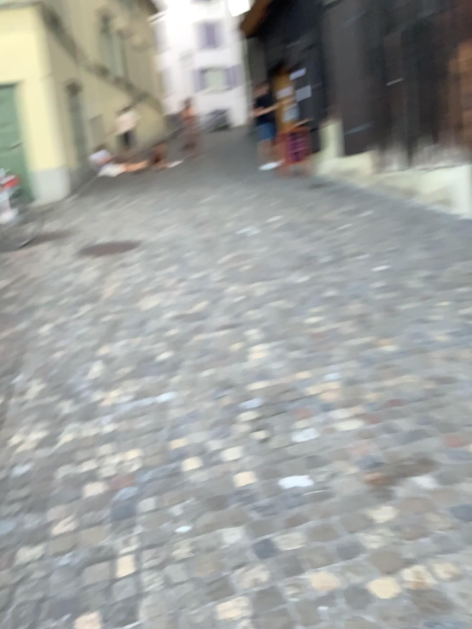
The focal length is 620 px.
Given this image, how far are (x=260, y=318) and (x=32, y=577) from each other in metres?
2.55

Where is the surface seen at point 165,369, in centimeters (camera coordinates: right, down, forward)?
(-40, 32, 354)

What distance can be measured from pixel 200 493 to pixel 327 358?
1.37 metres

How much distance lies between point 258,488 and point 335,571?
52 centimetres

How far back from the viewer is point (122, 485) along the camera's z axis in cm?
243

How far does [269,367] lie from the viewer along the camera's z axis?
3422mm

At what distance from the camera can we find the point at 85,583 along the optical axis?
6.31 ft

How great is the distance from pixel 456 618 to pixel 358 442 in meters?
0.95

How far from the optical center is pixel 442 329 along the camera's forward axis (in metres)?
3.67

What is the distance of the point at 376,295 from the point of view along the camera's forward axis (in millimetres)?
4477

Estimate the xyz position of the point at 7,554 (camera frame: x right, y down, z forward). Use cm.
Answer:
(-78, 82, 211)

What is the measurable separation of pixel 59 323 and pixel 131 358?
1.11 meters

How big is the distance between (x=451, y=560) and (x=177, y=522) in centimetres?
89

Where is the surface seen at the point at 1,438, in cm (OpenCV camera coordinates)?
(-112, 59, 293)

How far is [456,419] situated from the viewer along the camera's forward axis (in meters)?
2.65

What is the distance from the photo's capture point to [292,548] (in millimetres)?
1964

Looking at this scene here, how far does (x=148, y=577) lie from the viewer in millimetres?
1913

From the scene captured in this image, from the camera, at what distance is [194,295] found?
4.97m
